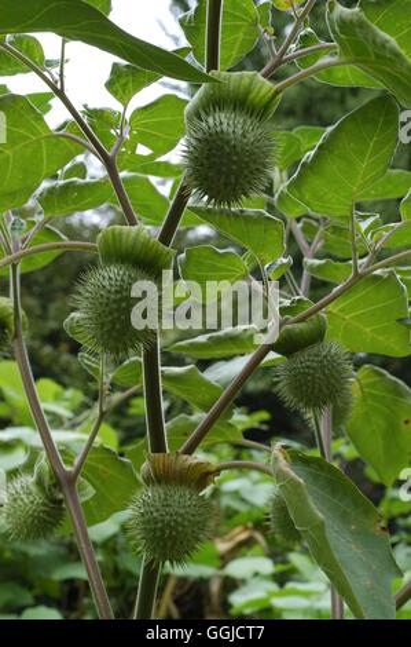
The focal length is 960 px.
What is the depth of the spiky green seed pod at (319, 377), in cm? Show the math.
Edge pixels: (276, 376), (353, 376)
Physical size ≈ 2.9 cm
Apparent size = 353 - 276 = 77 px
Distance = focal length × physical size / apparent size = 960 × 2.9 / 77 = 36.2 cm
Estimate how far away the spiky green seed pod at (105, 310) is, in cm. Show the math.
Edge pixels: (117, 264), (117, 358)
Physical size ≈ 3.1 cm
Apparent size = 358 - 264 = 94 px
Distance = focal length × physical size / apparent size = 960 × 3.1 / 94 = 31.7 cm
